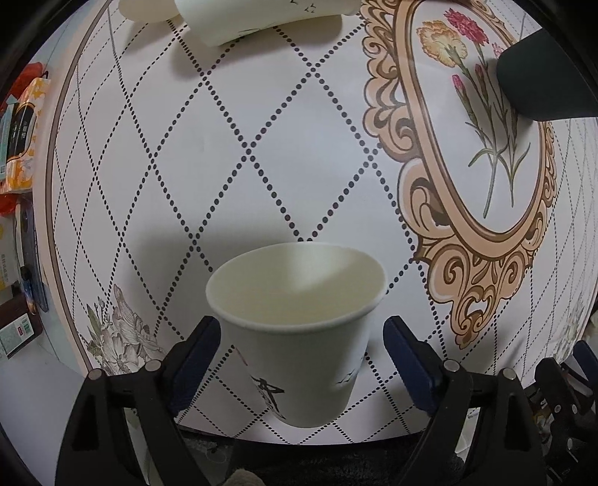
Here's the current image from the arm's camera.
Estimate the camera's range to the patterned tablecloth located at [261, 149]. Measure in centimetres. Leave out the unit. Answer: 11.5
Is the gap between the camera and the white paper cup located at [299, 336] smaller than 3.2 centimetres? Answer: No.
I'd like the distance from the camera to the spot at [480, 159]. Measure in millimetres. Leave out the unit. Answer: 109
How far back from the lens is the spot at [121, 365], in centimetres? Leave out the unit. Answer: 16.6
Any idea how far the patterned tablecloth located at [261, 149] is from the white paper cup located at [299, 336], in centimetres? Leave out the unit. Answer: 9.8
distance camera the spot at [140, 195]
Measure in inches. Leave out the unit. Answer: 4.9
